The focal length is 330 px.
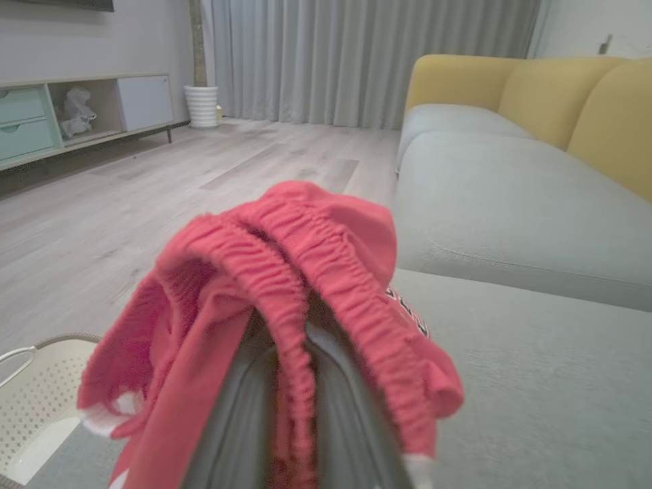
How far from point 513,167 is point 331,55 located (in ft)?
10.01

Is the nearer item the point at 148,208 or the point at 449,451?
the point at 449,451

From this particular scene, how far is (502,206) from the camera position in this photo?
0.67 meters

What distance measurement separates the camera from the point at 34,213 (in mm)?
1306

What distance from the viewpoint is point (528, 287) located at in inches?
20.77

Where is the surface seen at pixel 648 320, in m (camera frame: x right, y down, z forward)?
(0.336, 0.079, 0.361)

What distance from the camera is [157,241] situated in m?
1.17

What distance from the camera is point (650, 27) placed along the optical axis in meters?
1.48

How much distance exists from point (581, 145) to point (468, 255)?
3.614ft

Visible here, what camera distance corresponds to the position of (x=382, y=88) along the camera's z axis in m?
3.46

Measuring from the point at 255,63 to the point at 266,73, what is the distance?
15.6cm

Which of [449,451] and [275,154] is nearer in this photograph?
[449,451]

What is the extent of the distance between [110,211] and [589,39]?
272.8cm

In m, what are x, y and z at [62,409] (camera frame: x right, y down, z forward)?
(-0.506, 0.317, 0.561)

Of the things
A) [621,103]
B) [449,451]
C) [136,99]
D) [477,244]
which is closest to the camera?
[449,451]

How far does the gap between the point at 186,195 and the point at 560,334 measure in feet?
5.23

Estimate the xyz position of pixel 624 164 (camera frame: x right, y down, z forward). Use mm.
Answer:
(865, -232, 1025)

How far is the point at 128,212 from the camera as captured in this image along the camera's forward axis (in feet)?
4.50

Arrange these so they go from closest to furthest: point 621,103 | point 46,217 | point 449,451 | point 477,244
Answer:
1. point 449,451
2. point 477,244
3. point 621,103
4. point 46,217

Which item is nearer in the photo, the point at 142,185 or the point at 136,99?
the point at 142,185

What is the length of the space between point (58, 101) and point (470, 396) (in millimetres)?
2584

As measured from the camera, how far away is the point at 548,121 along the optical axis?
5.149ft

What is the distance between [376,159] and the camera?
7.960 feet
